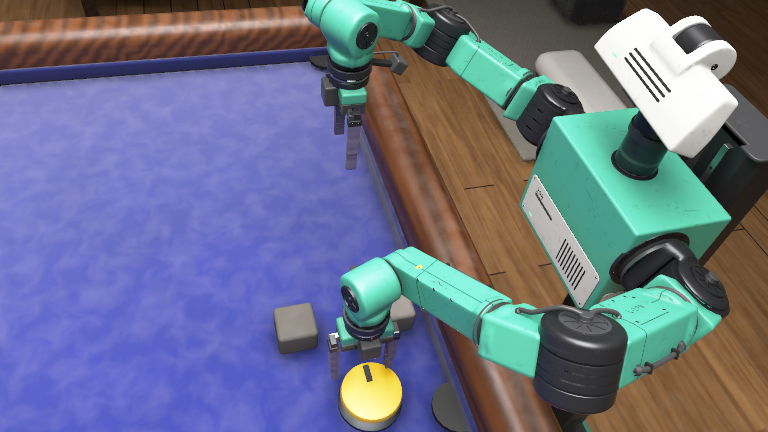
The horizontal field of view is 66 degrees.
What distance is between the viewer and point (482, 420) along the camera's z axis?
3.027ft

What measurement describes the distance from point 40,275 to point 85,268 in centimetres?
7.8

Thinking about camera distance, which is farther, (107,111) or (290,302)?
(107,111)

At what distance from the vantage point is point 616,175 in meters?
0.851

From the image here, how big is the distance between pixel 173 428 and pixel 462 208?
166.8cm

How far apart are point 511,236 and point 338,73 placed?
63.44 inches

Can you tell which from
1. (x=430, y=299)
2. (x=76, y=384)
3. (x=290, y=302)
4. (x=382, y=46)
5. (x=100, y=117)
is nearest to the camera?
(x=430, y=299)

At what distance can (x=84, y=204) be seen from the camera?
1.228 meters

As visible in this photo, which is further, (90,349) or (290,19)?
(290,19)

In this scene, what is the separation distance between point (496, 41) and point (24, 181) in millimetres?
2587

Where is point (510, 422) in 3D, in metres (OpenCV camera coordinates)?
(0.189, 0.308, 0.881)

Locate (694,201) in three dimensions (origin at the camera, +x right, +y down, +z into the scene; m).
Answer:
(0.437, -0.020, 0.830)

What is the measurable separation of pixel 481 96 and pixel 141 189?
2.036m

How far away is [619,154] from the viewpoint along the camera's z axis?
2.805 feet

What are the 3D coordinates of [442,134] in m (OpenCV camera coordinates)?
(0.271, -0.377, 2.729)

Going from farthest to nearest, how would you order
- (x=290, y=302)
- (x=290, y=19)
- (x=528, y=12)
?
(x=528, y=12) → (x=290, y=19) → (x=290, y=302)

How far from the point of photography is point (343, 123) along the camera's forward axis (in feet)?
3.410

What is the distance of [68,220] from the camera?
119.7 cm

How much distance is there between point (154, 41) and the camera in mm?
1484

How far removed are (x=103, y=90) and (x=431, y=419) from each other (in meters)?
1.130

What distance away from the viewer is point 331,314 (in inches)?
43.67

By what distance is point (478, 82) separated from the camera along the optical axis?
1049 millimetres

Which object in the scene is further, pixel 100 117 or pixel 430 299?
pixel 100 117
